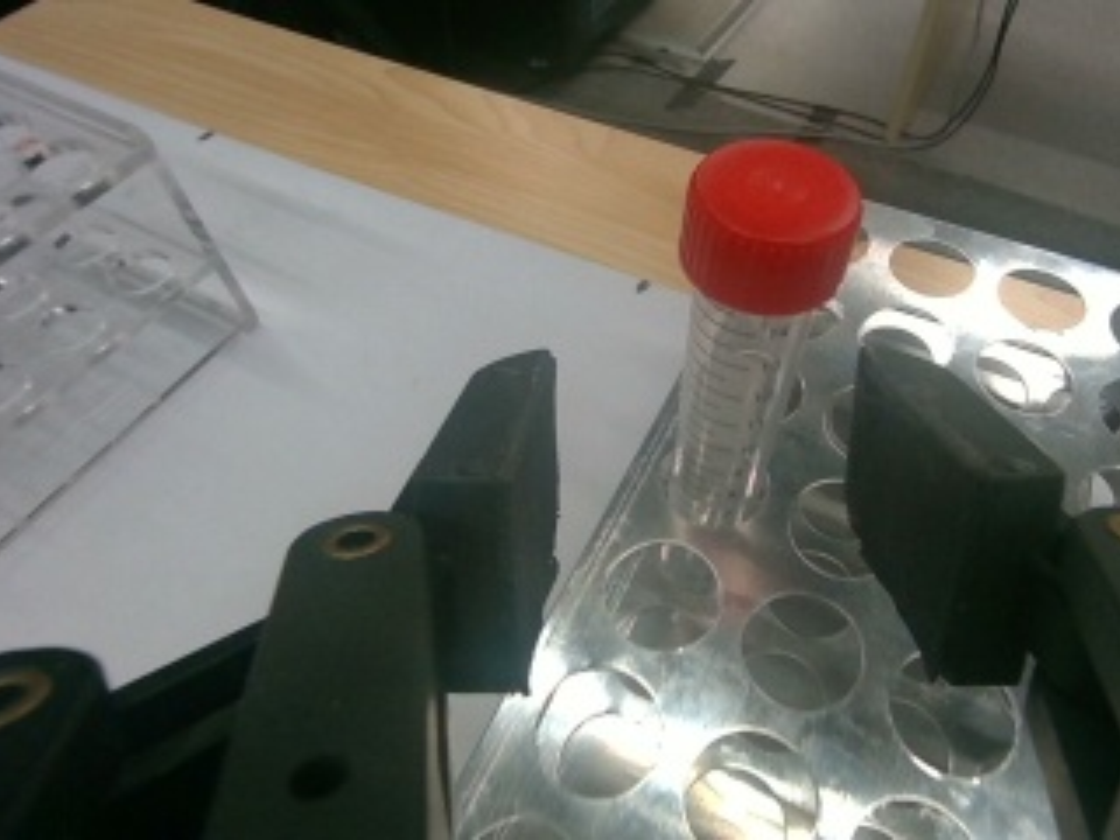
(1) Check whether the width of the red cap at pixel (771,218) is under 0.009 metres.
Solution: No
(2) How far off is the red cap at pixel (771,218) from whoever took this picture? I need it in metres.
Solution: 0.087 metres
